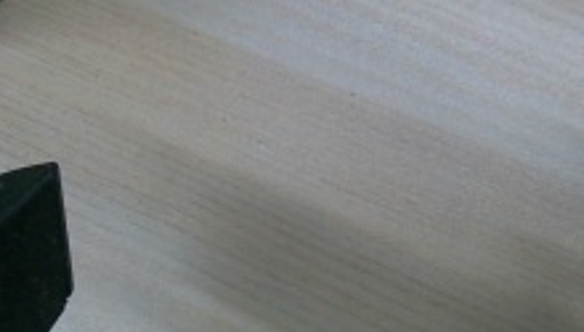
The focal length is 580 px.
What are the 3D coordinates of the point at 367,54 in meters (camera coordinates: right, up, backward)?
(0.017, 0.025, -0.128)

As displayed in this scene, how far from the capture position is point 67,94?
0.137 m

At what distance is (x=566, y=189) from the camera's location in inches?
4.64

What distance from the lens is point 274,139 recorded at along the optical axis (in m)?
0.128

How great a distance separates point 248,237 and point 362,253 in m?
0.025

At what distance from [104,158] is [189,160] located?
0.020 metres

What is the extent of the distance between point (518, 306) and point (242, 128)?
6.9 centimetres

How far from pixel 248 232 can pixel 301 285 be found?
0.053 ft

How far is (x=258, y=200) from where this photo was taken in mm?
126

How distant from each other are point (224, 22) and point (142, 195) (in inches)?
1.74

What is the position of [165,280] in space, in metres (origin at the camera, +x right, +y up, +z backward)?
(-0.027, -0.025, -0.127)

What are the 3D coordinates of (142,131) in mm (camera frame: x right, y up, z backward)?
(-34, 8, -133)

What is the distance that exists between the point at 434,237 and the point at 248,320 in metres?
0.043

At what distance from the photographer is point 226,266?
125 mm

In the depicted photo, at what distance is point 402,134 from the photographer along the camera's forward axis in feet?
0.408

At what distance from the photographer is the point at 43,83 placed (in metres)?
0.138

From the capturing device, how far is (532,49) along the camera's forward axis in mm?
124

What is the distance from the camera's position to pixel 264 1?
13.4cm
